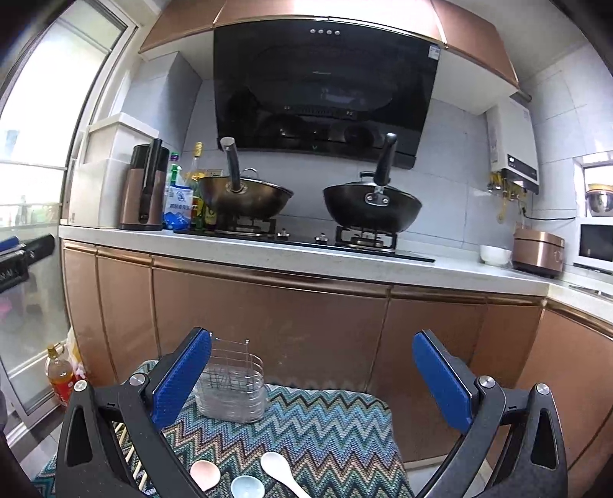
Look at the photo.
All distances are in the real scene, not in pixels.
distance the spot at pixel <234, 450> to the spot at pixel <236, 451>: 0.4 centimeters
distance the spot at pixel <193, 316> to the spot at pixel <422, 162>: 112.1 centimeters
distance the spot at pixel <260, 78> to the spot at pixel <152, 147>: 45.0 centimeters
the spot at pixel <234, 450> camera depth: 30.0 centimeters
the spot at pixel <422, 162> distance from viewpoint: 97.9 centimeters
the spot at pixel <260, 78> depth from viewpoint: 63.8 centimeters
